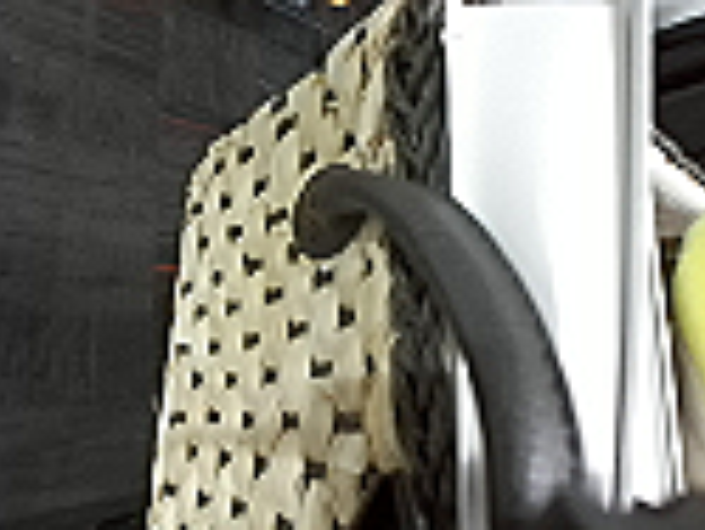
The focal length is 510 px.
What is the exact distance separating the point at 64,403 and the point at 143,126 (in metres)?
0.55

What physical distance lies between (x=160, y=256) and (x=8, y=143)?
303 millimetres

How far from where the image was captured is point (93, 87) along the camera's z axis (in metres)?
1.02

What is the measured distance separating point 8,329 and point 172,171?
1.375 feet

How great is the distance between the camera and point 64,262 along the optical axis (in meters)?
0.90

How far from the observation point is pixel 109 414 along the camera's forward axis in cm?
87.6

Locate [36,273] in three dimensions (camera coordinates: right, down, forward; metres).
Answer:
(-0.520, 0.015, 0.870)

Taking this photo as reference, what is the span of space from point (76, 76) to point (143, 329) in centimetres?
50.2

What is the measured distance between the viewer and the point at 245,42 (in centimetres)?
129.0

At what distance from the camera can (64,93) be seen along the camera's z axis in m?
0.98

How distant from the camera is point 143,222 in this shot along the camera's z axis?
1.00 m

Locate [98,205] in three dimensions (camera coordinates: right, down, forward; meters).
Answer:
(-0.462, -0.108, 0.961)

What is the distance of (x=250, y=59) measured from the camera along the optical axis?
128.8 cm

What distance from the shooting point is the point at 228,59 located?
4.071ft

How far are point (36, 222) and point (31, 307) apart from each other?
14.6 cm

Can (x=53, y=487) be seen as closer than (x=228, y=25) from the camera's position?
Yes

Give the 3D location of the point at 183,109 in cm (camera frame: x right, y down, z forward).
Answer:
(-36.3, -33.5, 112.8)

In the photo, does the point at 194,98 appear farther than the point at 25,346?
Yes

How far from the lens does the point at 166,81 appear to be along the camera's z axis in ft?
3.68

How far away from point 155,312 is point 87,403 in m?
0.19
